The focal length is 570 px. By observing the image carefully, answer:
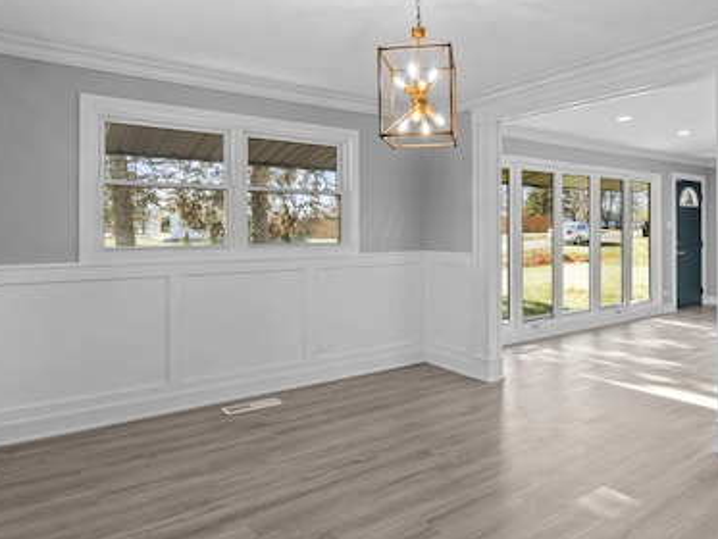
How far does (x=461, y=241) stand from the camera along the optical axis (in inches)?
205

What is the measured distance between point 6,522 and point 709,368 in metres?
5.39

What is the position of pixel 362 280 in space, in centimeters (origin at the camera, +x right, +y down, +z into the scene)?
(6, 9, 535)

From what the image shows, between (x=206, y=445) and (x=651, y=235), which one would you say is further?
(x=651, y=235)

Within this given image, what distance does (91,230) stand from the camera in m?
4.21

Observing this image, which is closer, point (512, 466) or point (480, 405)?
point (512, 466)

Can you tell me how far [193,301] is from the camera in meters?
4.58

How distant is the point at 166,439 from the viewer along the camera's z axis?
155 inches

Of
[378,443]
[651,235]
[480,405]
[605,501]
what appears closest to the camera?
[605,501]

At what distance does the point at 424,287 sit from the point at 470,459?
2.51 meters

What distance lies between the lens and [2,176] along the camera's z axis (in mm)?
3907

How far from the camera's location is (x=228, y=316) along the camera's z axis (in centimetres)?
472

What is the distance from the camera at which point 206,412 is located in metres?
4.46

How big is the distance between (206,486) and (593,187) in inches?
252

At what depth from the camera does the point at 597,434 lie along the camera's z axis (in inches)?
143

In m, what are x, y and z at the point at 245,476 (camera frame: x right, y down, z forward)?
(-0.60, 1.13, 3.32)

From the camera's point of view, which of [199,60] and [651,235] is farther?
[651,235]

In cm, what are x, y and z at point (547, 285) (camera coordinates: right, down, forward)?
(247, 21, 714)

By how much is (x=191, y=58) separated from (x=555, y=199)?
4.87 meters

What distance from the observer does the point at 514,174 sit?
672 cm

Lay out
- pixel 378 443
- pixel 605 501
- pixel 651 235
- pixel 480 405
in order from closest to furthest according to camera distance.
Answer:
pixel 605 501, pixel 378 443, pixel 480 405, pixel 651 235

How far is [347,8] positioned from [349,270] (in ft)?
8.62

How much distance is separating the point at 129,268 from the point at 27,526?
185 centimetres
